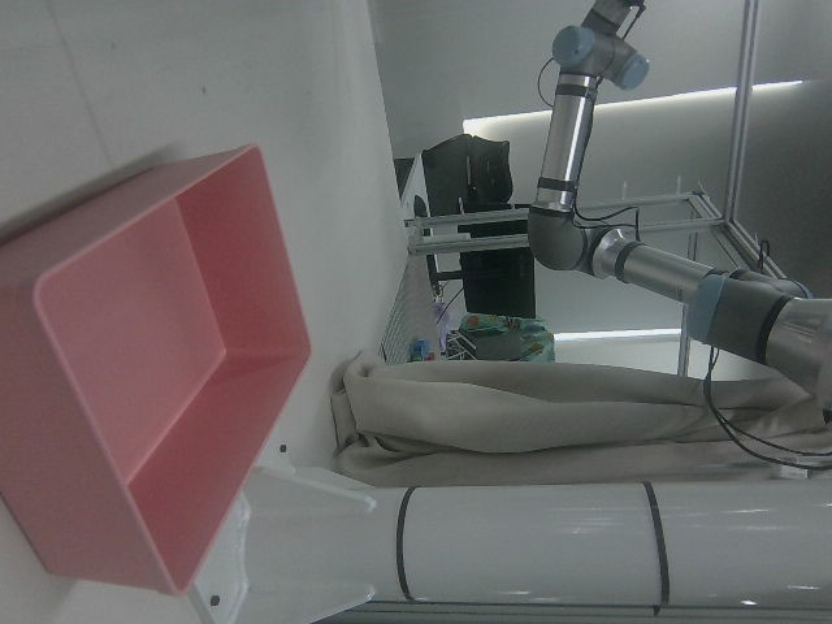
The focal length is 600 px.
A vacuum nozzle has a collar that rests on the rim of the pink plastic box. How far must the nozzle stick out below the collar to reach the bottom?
3.9 inches.
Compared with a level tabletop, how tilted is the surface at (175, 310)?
1°.
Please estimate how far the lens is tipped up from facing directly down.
80°.
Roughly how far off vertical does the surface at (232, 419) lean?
1°.
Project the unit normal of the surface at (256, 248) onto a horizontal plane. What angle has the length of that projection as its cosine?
0°.
